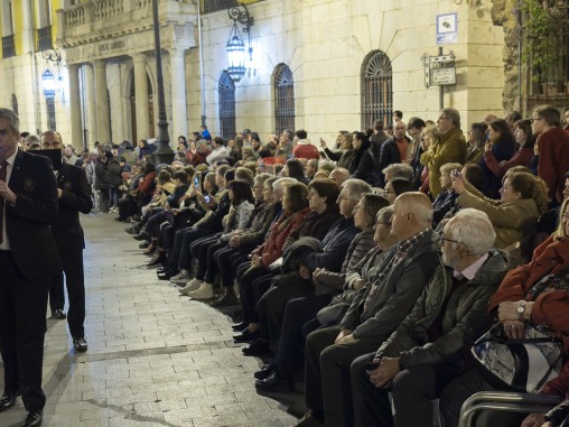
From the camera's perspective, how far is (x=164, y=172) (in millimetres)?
13511

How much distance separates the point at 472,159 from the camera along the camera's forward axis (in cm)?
887

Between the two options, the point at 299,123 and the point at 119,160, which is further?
the point at 119,160

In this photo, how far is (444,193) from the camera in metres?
7.07

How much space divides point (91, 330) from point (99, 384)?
180 centimetres

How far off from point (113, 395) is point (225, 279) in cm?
307

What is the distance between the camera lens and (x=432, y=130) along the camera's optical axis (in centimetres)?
896

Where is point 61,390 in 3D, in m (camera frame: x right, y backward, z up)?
(-1.73, -5.97, -1.37)

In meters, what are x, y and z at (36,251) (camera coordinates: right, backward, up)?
(-1.68, -5.26, -0.26)

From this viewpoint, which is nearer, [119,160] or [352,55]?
[352,55]

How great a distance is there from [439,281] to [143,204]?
38.9ft

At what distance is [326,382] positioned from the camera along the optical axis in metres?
4.61

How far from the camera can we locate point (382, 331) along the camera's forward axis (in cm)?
452

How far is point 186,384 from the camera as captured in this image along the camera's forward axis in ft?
19.7

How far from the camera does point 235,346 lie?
6.98 meters

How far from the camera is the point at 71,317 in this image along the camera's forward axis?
23.8 ft

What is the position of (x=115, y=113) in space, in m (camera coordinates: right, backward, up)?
(-5.65, -26.17, 3.33)

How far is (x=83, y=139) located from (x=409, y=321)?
1009 inches

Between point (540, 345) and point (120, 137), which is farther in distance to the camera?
point (120, 137)

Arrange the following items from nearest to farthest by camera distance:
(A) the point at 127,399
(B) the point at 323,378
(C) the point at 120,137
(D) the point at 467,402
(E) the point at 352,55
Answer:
(D) the point at 467,402, (B) the point at 323,378, (A) the point at 127,399, (E) the point at 352,55, (C) the point at 120,137

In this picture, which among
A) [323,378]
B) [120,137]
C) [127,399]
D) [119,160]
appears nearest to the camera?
[323,378]

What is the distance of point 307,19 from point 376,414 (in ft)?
42.1

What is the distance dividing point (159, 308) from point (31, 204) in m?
3.63
